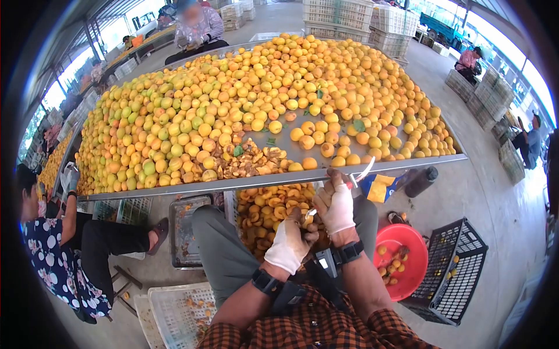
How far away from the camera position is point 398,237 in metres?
0.764

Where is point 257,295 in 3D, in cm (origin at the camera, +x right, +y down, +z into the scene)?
(-5.7, 21.4, 25.9)

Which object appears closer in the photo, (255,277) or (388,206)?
(255,277)

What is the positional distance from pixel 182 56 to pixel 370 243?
6.619 ft

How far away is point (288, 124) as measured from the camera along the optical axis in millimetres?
629

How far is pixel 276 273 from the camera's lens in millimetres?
282

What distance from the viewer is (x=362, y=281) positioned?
269mm

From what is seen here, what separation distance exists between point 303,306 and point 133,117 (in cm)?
80.6

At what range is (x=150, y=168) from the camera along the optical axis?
447mm

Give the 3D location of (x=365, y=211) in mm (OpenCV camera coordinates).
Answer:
(206, 102, 447)

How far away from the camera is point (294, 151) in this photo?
23.84 inches

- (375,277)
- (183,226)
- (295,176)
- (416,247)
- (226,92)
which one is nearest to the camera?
(375,277)

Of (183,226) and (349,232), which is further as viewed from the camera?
(183,226)

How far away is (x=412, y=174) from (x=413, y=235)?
0.324 m

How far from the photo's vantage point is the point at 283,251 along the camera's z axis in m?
0.295

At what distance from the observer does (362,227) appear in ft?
1.401

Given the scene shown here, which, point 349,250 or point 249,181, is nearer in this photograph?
point 349,250

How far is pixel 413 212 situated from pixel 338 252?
85.2cm

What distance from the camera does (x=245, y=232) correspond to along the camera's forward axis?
0.641m

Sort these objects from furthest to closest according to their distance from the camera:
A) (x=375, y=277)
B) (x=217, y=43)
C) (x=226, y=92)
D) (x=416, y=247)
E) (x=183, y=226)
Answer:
1. (x=217, y=43)
2. (x=183, y=226)
3. (x=416, y=247)
4. (x=226, y=92)
5. (x=375, y=277)

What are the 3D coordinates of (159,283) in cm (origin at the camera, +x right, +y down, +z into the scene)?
(-74.0, 62.4, 66.5)

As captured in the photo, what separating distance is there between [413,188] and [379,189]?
0.260 m

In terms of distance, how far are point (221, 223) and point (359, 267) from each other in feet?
1.200
